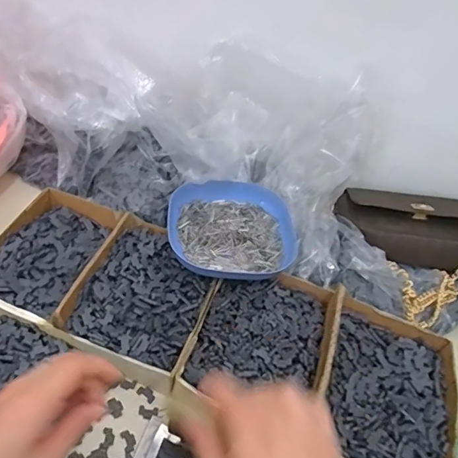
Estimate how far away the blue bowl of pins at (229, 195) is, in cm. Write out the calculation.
Edge pixels: (167, 233), (296, 234)
True size ~ 15.1 cm
Apparent size = sqrt((296 - 167)**2 + (234 - 233)**2) = 129 px
Focal length ~ 450 px
Distance from the camera = focal length * true size / apparent size = 450 * 15.1 / 129 = 52.7 cm
